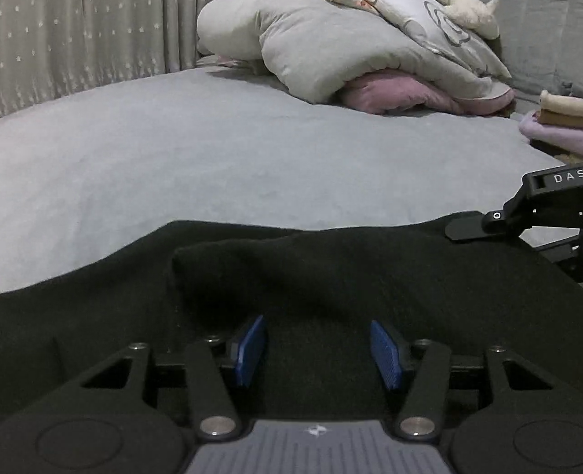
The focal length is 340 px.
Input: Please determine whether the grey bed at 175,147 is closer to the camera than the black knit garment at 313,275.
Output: no
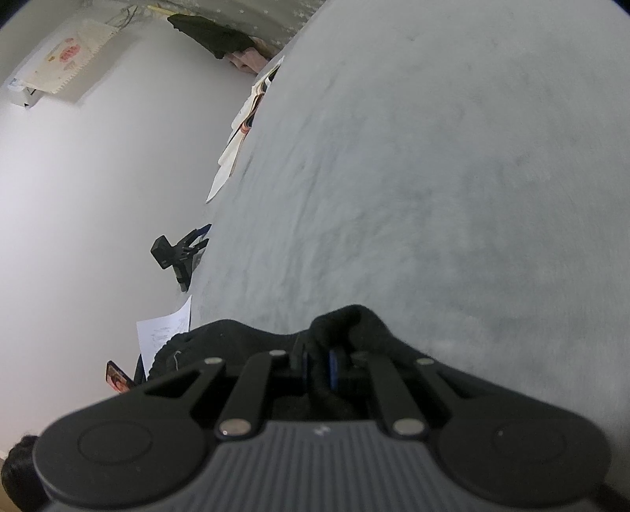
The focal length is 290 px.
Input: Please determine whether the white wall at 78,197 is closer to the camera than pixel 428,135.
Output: no
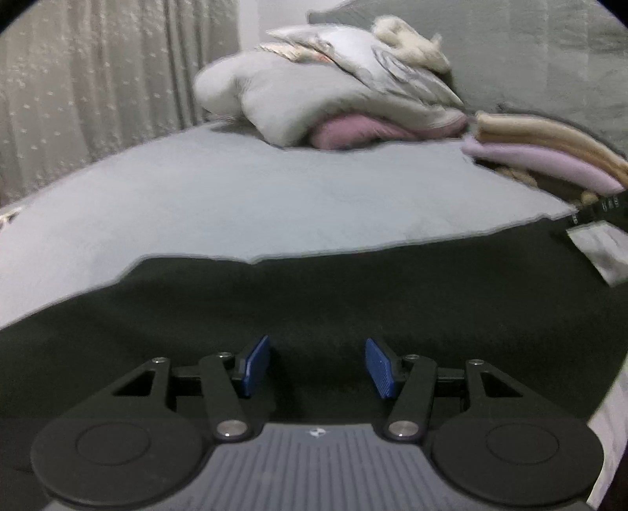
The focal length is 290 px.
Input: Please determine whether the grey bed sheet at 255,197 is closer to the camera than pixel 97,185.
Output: yes
